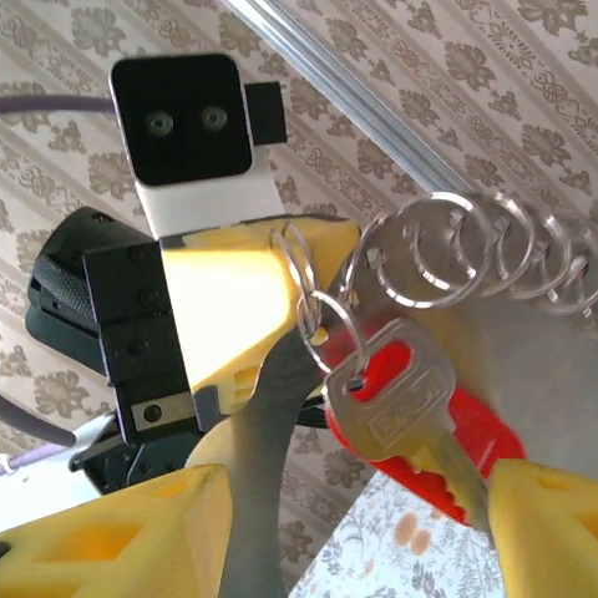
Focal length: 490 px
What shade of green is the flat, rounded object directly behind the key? The flat, rounded object behind the key is red, not green.
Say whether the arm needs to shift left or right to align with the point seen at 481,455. right
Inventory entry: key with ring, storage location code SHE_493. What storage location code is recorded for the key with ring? The recorded storage location code is SHE_493.
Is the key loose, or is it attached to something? Attached to a metal ring
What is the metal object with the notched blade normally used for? It is normally used for locking and unlocking a lock.
